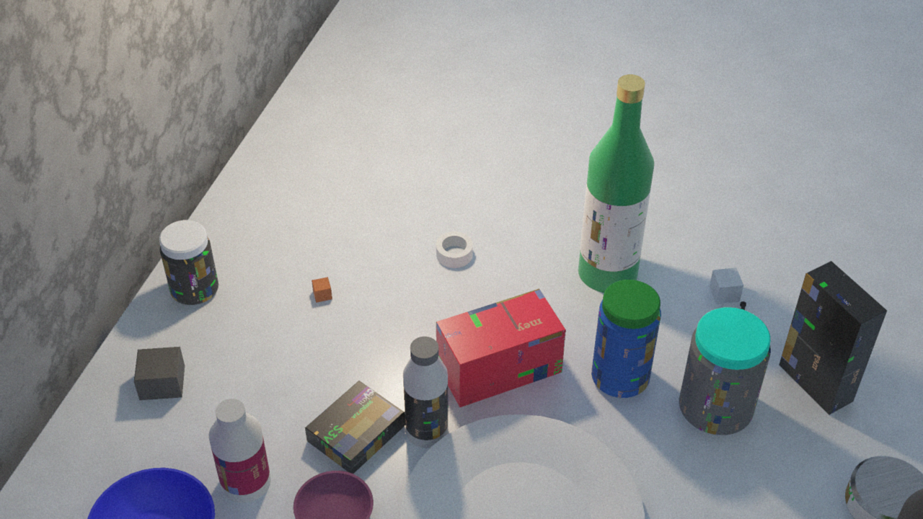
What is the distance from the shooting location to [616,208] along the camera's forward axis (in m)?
1.443

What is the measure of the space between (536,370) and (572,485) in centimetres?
15.1

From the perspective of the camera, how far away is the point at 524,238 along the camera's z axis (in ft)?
5.297

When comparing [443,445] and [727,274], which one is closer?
[443,445]

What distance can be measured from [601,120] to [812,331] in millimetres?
525

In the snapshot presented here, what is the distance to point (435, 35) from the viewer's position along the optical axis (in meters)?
1.925

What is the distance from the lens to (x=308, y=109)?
5.904ft

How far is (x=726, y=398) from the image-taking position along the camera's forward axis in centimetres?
134.2

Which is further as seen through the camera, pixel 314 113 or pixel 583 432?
pixel 314 113

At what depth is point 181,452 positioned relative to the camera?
138.0 centimetres

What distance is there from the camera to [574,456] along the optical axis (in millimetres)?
1363

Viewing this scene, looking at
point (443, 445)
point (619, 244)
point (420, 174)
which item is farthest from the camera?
point (420, 174)

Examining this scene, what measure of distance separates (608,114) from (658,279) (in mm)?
329

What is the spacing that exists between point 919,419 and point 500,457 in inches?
19.05

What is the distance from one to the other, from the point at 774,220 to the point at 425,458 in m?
0.599

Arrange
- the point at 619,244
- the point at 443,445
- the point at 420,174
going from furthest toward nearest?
the point at 420,174, the point at 619,244, the point at 443,445

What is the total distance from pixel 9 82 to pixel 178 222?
31.2 centimetres

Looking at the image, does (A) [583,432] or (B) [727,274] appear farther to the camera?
(B) [727,274]

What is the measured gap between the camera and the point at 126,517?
1.313 meters

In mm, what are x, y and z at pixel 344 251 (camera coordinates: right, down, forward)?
(-151, -10, 1598)

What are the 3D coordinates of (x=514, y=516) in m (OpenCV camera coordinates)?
(0.056, 0.274, 1.318)

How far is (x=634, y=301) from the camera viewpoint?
1.353 metres

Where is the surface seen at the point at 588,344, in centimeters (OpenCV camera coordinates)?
(15.3, 10.3, 148.9)
